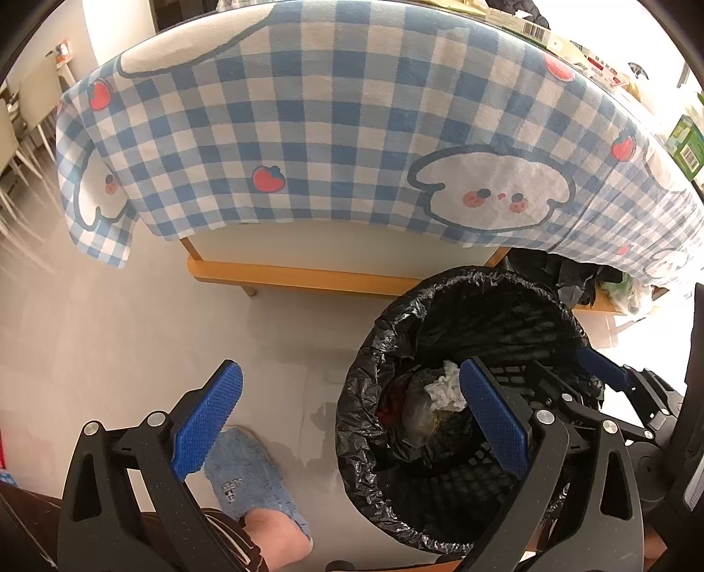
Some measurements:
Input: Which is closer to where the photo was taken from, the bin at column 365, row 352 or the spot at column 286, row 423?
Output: bin at column 365, row 352
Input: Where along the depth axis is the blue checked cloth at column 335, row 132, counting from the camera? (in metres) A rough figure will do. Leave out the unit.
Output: 0.13
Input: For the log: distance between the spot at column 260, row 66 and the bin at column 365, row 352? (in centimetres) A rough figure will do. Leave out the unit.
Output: 20
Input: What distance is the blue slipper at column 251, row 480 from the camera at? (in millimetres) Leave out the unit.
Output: 310
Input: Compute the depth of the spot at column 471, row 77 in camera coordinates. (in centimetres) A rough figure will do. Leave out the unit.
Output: 9
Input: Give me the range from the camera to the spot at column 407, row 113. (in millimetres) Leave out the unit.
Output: 116
